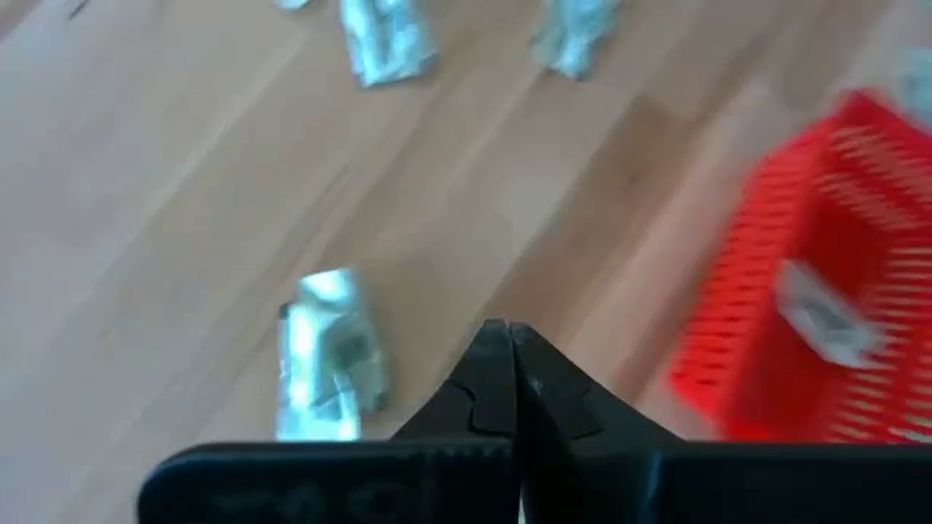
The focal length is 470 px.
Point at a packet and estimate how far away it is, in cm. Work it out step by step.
Location: (328, 371)
Edges: (281, 354), (385, 354)
Apparent size = 385 - 281 = 104 px
Physical size ~ 4.3 cm
Depth = focal length * physical size / apparent size = 470 * 4.3 / 104 = 19.4 cm
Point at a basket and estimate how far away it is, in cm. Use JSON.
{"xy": [830, 277], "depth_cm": 23.7}
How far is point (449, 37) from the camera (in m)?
0.216
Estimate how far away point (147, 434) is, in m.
0.189
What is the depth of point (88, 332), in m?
0.187
